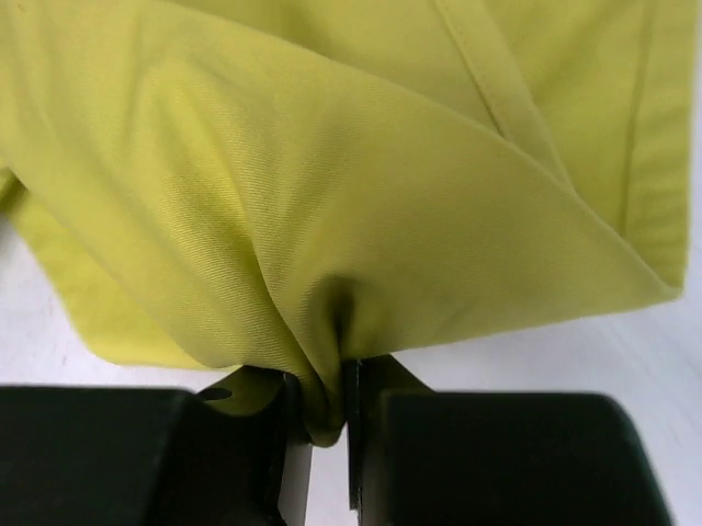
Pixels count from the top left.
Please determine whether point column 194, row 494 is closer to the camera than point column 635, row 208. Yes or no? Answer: Yes.
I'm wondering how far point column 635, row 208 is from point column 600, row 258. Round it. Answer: About 0.05 m.
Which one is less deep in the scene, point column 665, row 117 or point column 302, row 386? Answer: Point column 302, row 386.
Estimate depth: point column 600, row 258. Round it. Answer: About 0.14 m.
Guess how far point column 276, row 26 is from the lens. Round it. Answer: About 0.16 m.
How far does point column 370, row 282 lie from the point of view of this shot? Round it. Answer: About 0.12 m.
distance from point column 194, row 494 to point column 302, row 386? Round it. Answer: About 0.05 m.
